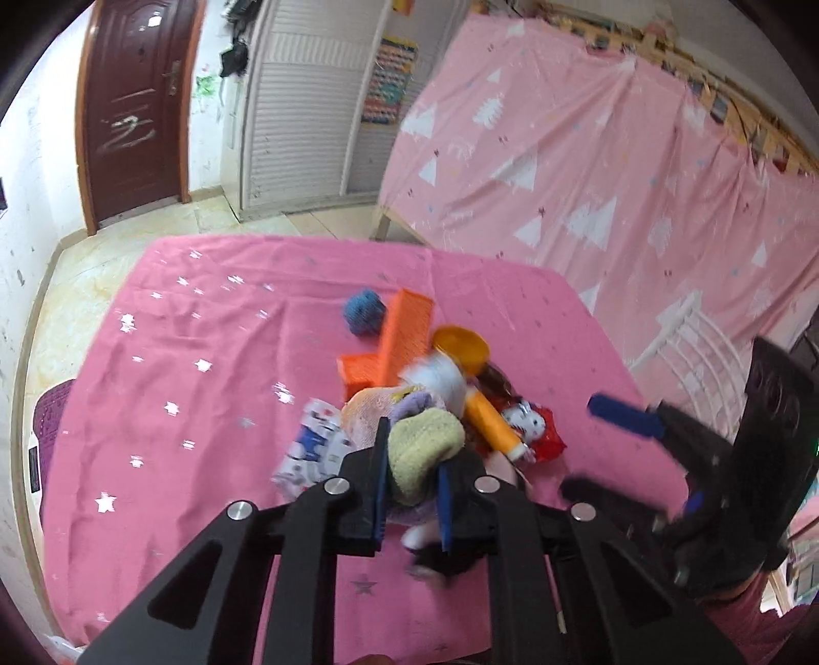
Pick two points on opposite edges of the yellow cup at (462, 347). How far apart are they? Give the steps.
Actual span ≈ 4.2 cm
Opposite edges: (439, 326), (485, 367)
Span in the image = √((485 - 439)² + (367 - 326)²) = 62 px
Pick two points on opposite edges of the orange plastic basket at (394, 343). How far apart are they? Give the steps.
Actual span ≈ 8.5 cm
Opposite edges: (344, 397), (431, 299)
Span in the image = √((431 - 344)² + (397 - 299)²) = 131 px
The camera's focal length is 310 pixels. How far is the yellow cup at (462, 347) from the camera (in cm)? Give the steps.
Depth = focal length · actual span / span in the image = 310 · 4.2 / 62 = 21.0 cm
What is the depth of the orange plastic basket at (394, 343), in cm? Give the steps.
Depth = focal length · actual span / span in the image = 310 · 8.5 / 131 = 20.1 cm
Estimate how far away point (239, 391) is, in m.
0.188
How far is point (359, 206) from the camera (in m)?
2.166
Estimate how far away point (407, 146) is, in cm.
139.0
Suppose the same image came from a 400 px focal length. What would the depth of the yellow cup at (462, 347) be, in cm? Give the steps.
Depth = focal length · actual span / span in the image = 400 · 4.2 / 62 = 27.1 cm
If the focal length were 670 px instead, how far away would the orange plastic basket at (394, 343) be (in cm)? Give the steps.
Depth = focal length · actual span / span in the image = 670 · 8.5 / 131 = 43.5 cm
